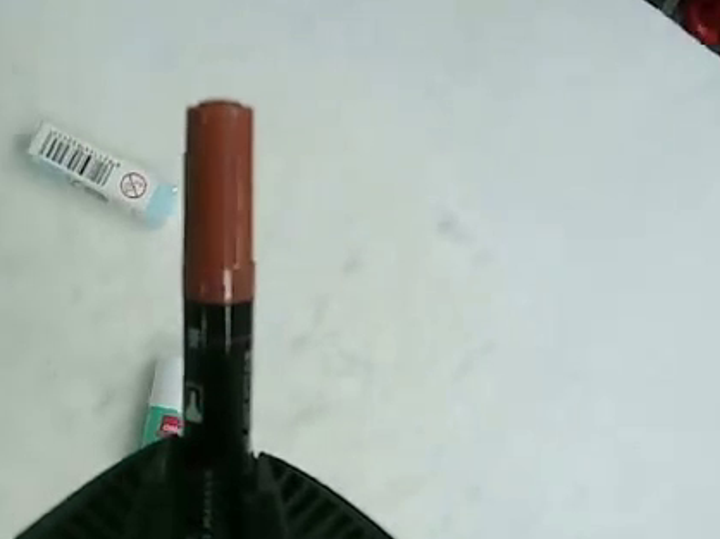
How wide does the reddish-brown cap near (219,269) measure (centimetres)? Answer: roughly 1.0 centimetres
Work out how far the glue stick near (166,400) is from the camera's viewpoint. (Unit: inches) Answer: roughly 12.0 inches
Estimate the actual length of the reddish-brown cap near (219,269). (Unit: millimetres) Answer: roughly 29 millimetres
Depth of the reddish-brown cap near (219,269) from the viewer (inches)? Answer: roughly 4.7 inches
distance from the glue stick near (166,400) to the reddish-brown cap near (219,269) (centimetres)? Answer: roughly 19.2 centimetres
